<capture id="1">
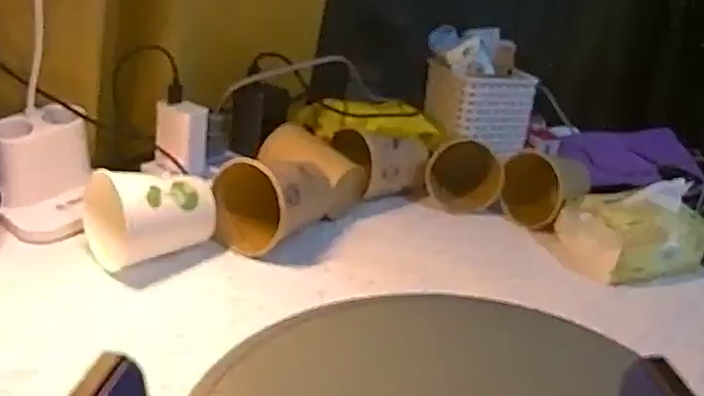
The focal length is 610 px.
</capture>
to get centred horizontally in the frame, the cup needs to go right.
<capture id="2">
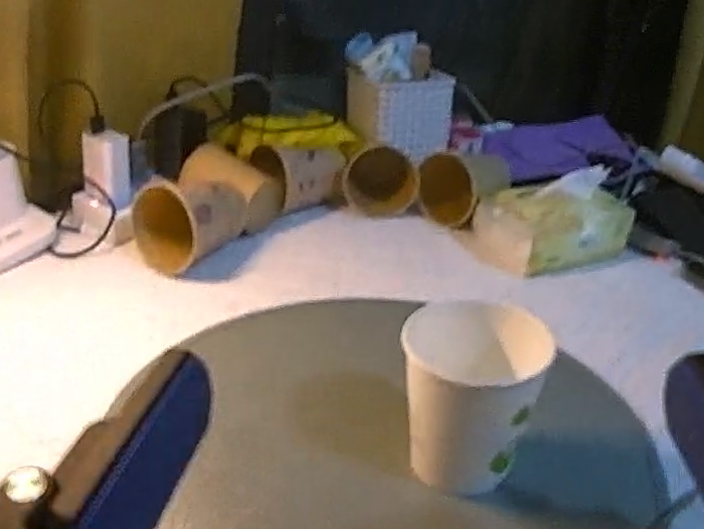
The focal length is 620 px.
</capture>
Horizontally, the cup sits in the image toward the right.
